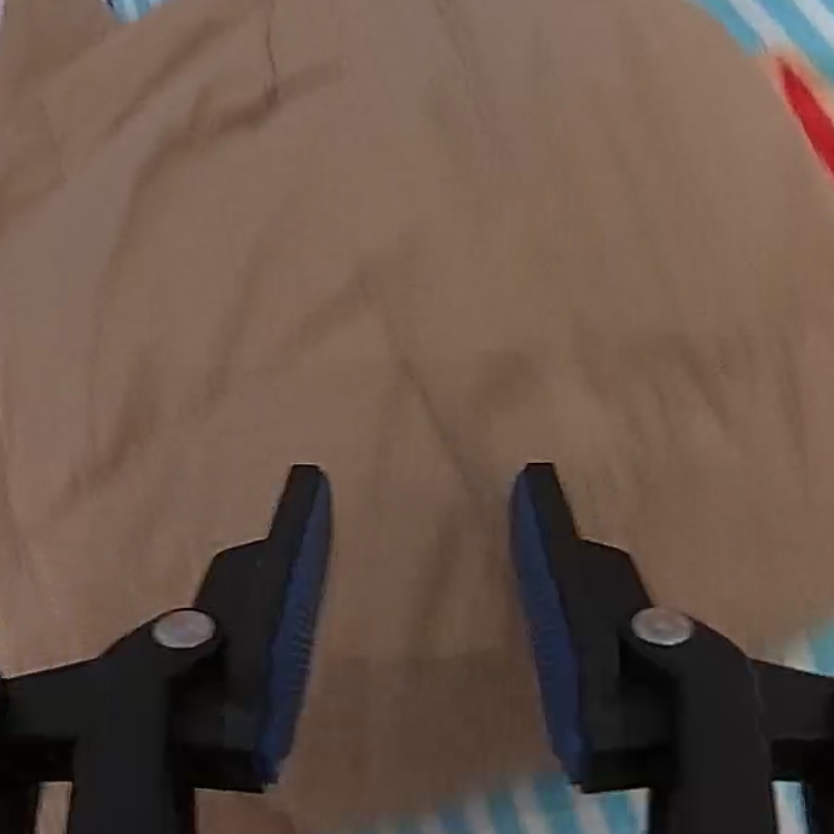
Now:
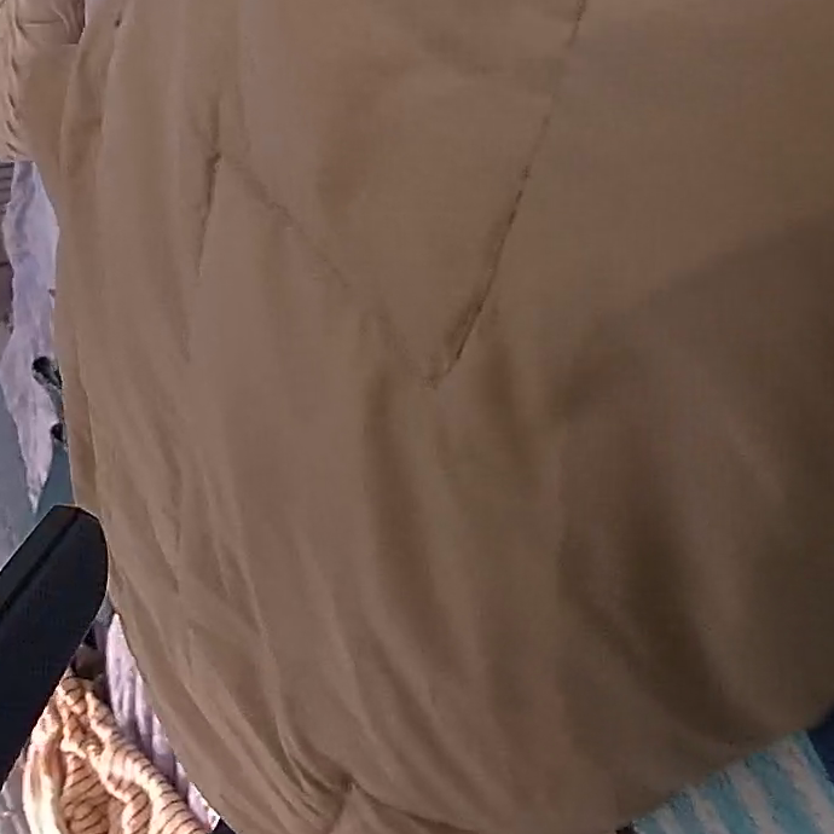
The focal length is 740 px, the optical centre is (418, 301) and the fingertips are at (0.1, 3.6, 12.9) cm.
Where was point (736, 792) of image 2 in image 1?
[418, 824]
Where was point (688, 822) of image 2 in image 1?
out of view
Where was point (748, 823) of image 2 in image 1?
out of view
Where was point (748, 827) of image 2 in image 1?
out of view
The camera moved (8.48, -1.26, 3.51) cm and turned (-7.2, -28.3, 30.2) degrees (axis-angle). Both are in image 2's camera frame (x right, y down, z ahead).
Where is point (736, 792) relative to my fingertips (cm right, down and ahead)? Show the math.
In image 1: (418, 824)
Lens distortion: noticeable, but triangulation still works here
Corrected for the turn = (418, 824) rotated by (7.2, 28.3, -30.2) degrees = (1082, 615)
Shift in x = 1082 - 736 = 346 px
Pixels from centre = 1082 - 418 = 664 px
Depth = (focal length · move right - pixels from centre · move ahead) / shift = (740 · 8.48 - 664 · 3.51) / 346 = (6275.2 - 2330.64) / 346 = 3944.56 / 346 = 11.4 cm
Right of the camera ≈ 6.4 cm
Down from the camera ≈ 9.8 cm
Offset = (right, down, depth) - fingertips = (6.4, 9.8, 11.4) - (0.1, 3.6, 12.9) = (6.3, 6.2, -1.5) cm
If I closed now, would that point be between the fingertips? no
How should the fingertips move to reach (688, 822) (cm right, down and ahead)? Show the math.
In image 1: out of view, so can't triangulate
Depth ≈ 12.7 cm
Right of the camera ≈ 6.0 cm
Down from the camera ≈ 11.6 cm
Offset = (right, down, depth) - fingertips = (6.0, 11.6, 12.7) - (0.1, 3.6, 12.9) = (5.9, 8.0, -0.2) cm
If I closed now, would that point be between the fingertips? no
